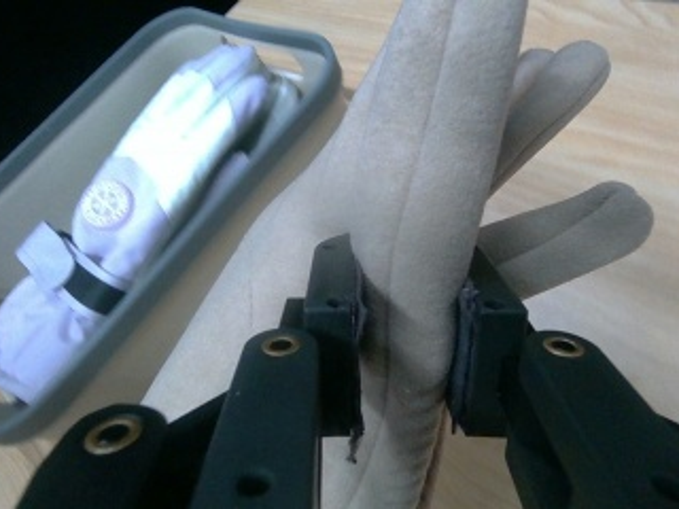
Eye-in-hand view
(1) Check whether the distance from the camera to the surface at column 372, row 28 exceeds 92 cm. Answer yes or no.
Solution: no
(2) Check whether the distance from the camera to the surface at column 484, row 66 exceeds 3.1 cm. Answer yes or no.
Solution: yes
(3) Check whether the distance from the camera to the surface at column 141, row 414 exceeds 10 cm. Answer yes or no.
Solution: no
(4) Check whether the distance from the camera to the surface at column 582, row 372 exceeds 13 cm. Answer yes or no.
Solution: no
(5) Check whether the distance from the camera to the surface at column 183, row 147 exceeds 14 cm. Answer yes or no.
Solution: yes
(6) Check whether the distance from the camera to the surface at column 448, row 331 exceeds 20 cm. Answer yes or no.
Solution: no
